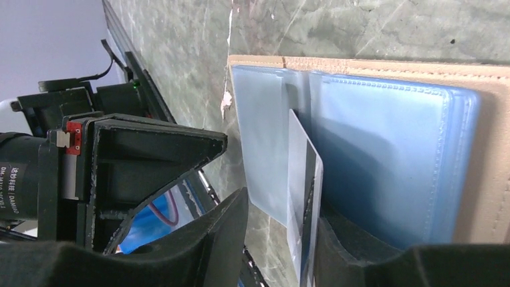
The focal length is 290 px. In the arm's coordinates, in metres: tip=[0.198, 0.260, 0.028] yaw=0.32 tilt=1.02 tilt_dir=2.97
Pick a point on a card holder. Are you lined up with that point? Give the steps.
Card holder: pixel (392, 126)
Spot straight below the gripper: (288, 191)
Offset right in the picture ≈ 0.054 m
Offset up in the picture ≈ 0.051 m
Picture right, in the arm's axes = (cos(yaw), sin(yaw)) = (cos(0.32), sin(0.32)) = (0.949, 0.315)
Picture up, in the arm's axes = (-sin(yaw), cos(yaw)) = (-0.315, 0.949)
Move = offset right × picture right + offset up × picture up = 0.054 × (0.949, 0.315) + 0.051 × (-0.315, 0.949) = (0.035, 0.065) m
New position = tip + move = (0.198, 0.260) + (0.035, 0.065) = (0.233, 0.325) m
Distance to move = √(0.035² + 0.065²) = 0.074 m
Lined up (within 0.02 m)? 0.074 ≥ 0.02, so no
